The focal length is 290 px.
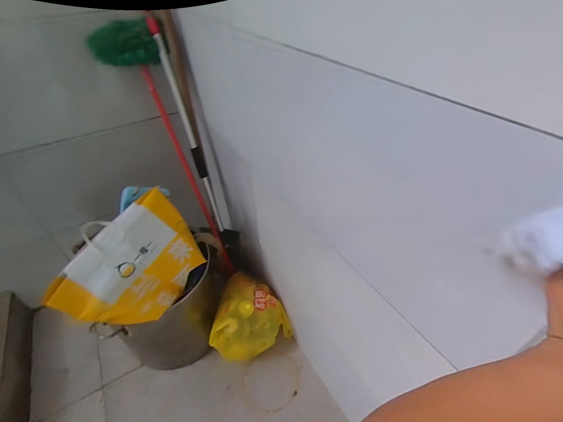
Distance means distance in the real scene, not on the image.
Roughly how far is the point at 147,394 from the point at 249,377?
401 millimetres

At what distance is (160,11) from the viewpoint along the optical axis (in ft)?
3.316

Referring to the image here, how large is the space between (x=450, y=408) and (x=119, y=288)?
36.13 inches

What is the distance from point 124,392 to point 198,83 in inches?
49.58

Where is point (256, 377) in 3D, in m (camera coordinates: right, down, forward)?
(-0.100, 0.680, 1.197)

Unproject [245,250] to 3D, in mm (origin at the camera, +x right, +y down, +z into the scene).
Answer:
(-177, 201, 1468)

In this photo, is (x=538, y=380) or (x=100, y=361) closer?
(x=538, y=380)

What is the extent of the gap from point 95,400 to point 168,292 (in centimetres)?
63.9

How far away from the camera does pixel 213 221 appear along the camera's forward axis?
1339mm

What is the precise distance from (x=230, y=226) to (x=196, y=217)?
23.91 inches

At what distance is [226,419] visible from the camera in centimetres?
110.1

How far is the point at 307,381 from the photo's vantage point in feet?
3.870

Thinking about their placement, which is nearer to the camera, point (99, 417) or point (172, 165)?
point (99, 417)

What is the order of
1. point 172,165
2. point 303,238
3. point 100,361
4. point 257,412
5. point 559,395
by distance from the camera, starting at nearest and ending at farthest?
point 559,395, point 303,238, point 257,412, point 100,361, point 172,165

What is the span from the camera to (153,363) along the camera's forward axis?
3.716 feet

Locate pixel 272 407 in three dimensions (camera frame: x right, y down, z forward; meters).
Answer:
(-0.034, 0.750, 1.120)

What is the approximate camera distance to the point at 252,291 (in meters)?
1.198

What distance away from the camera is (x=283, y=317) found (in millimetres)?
1294

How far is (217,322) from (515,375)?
104.0 centimetres

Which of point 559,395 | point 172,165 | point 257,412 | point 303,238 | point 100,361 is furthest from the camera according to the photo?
point 172,165

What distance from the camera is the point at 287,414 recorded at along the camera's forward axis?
110.1cm

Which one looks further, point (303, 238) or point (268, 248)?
point (268, 248)

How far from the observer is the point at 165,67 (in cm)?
107.6
